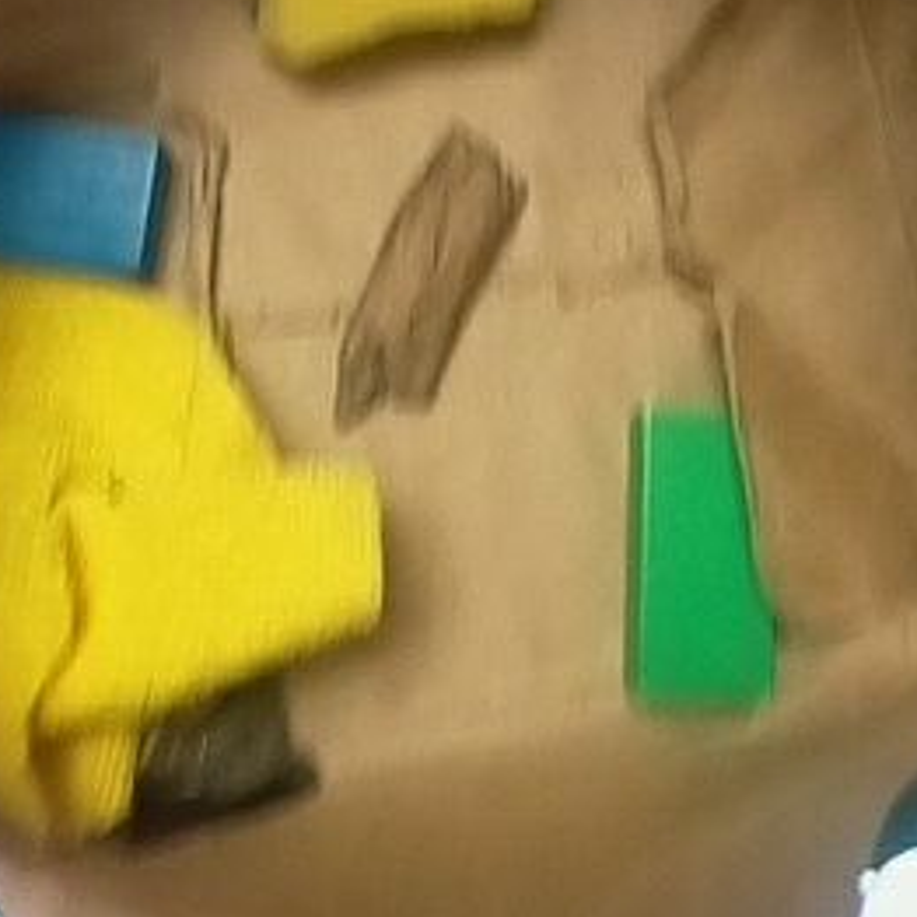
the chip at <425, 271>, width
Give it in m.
Probably around 0.02 m.
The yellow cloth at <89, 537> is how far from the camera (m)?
Close to 0.22 m.
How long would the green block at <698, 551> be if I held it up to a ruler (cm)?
My estimate is 6 cm.
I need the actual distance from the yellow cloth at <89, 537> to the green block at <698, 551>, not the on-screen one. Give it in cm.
Approximately 12 cm.
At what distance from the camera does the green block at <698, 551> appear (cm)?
Somewhere near 24 cm.
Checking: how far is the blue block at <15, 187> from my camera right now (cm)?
About 24 cm.
